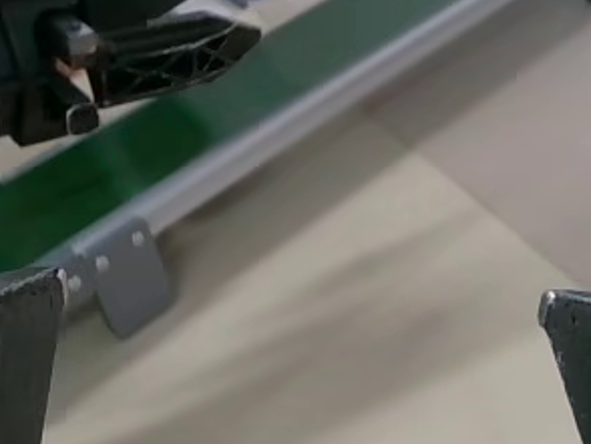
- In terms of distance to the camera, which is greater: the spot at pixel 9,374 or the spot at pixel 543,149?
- The spot at pixel 543,149.
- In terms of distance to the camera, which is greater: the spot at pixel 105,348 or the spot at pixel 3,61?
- The spot at pixel 105,348.
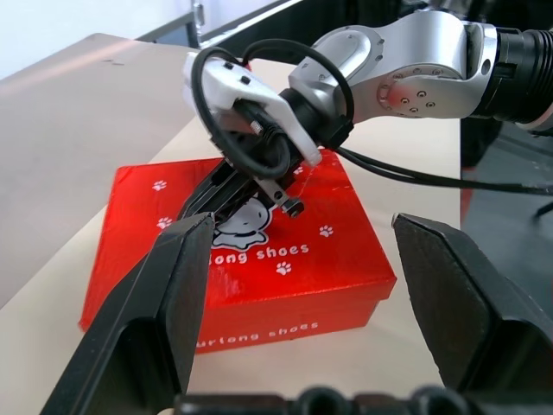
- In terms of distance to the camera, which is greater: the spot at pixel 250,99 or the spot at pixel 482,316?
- The spot at pixel 250,99.
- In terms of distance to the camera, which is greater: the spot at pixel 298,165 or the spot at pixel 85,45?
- The spot at pixel 85,45.
